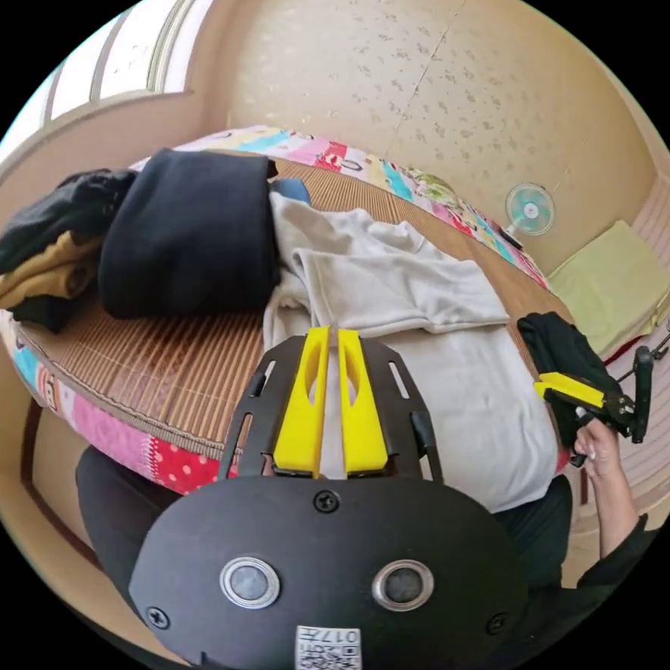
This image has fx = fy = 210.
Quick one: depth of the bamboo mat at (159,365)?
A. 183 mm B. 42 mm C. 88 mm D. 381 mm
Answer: A
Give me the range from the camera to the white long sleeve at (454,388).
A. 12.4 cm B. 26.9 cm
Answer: B
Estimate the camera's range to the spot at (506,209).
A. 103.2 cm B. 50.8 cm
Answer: A
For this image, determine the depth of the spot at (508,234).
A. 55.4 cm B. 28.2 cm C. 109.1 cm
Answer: C
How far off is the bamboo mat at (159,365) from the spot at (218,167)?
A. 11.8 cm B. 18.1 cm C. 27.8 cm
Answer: C
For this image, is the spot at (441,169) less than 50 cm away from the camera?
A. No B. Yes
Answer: A
